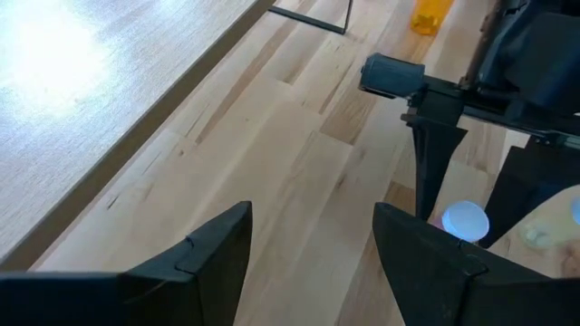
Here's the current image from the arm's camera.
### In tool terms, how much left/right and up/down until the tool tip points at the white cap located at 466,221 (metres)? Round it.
right 0.10 m, down 0.04 m

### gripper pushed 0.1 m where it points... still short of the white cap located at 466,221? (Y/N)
N

